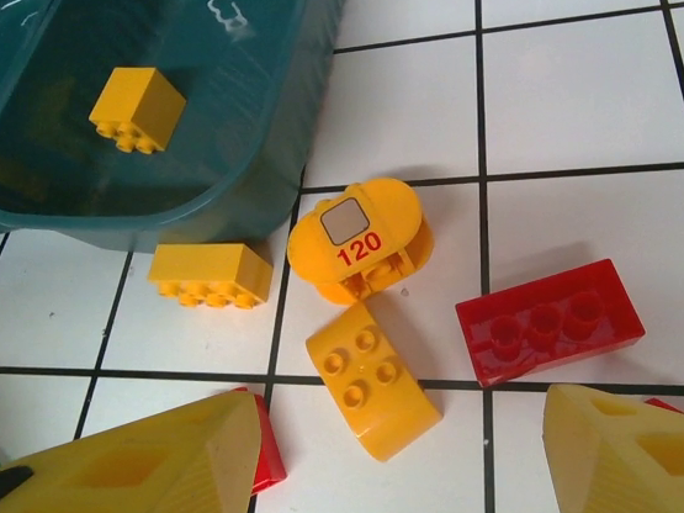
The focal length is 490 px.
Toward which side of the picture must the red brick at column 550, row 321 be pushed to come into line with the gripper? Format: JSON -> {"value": "left"}
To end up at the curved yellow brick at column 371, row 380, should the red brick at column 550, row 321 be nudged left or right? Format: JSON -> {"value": "left"}
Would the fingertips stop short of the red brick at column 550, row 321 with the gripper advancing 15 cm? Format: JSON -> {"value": false}
